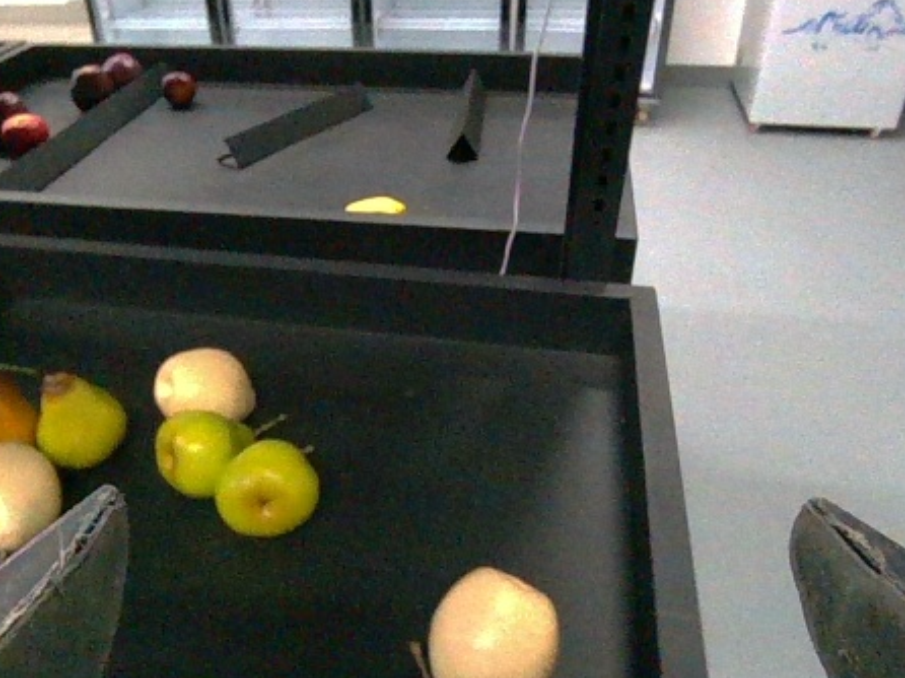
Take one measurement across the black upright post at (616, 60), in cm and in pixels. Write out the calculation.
Real size ≈ 5.5 cm
Edges: (582, 55), (642, 64)
Size in pixels = √((642 − 582)² + (64 − 55)²) = 61 px
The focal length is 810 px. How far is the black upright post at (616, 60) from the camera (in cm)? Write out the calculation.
Depth = focal length × real size ÷ size in pixels = 810 × 5.5 ÷ 61 = 73.0 cm
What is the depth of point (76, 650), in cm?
8.5
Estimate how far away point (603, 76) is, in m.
0.747
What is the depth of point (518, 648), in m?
0.485
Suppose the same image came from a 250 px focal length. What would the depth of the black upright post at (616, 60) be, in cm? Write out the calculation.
Depth = focal length × real size ÷ size in pixels = 250 × 5.5 ÷ 61 = 22.5 cm
